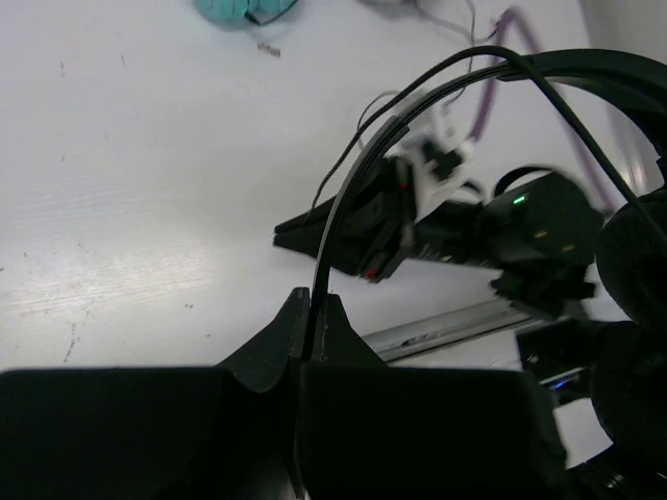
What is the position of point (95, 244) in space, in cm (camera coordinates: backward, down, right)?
(-44.2, -1.0, -25.9)

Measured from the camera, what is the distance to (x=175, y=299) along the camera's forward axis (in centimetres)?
45.9

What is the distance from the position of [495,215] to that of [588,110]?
52.2cm

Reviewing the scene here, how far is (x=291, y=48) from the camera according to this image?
53.2 cm

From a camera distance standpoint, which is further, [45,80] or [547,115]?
[547,115]

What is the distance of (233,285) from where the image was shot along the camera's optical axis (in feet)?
1.57

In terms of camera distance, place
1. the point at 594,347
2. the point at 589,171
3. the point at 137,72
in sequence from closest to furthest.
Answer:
the point at 137,72, the point at 594,347, the point at 589,171

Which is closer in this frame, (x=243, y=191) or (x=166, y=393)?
(x=166, y=393)

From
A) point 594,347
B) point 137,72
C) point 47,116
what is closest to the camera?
point 47,116

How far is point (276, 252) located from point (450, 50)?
401 millimetres

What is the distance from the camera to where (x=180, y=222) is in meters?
0.47

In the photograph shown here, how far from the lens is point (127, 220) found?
0.45m

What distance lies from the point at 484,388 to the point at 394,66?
2.000 feet

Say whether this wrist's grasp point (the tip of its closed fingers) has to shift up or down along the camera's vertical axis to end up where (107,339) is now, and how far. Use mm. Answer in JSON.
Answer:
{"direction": "down", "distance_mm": 75}

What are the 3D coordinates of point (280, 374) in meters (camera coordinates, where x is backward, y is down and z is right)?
(-0.075, 0.022, -0.010)

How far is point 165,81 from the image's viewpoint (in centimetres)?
48.2

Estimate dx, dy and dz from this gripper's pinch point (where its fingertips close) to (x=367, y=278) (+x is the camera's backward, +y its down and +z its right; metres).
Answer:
(-0.209, 0.005, 0.036)

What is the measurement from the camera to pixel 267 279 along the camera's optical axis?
19.31 inches

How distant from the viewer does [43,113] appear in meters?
0.44

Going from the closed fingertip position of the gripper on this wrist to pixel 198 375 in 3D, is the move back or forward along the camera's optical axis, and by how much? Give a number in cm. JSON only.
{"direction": "back", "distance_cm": 11.3}

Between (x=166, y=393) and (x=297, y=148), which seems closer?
(x=166, y=393)

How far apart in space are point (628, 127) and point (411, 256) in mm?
614

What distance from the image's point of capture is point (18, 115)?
43.4cm

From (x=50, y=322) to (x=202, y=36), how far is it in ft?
1.22

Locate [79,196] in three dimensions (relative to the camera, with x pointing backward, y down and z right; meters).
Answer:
(-0.443, -0.063, -0.277)

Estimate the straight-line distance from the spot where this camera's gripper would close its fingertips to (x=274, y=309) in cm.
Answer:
35.0

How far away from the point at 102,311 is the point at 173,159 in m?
0.19
